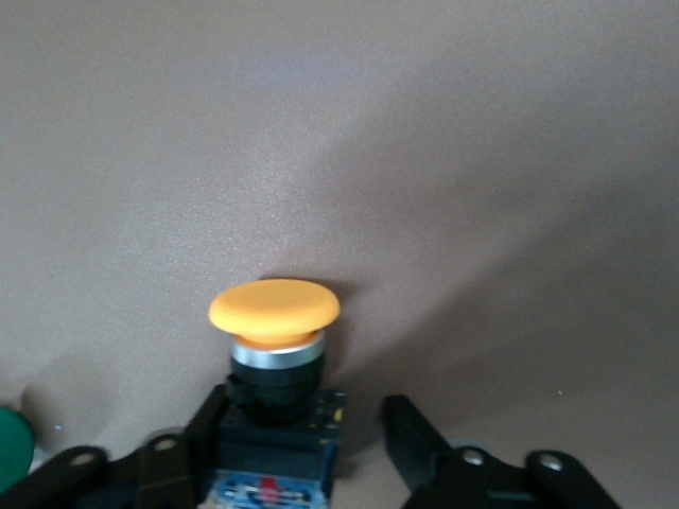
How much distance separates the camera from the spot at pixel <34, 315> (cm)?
Roughly 16.6 cm
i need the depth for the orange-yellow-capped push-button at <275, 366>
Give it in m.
Roughly 0.122 m
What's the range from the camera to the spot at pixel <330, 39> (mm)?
Roughly 134 mm
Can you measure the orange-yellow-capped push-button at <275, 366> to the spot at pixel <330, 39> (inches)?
Roughly 4.2 in
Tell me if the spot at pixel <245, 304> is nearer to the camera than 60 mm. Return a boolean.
False
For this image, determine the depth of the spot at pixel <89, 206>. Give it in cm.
Roughly 15.5 cm
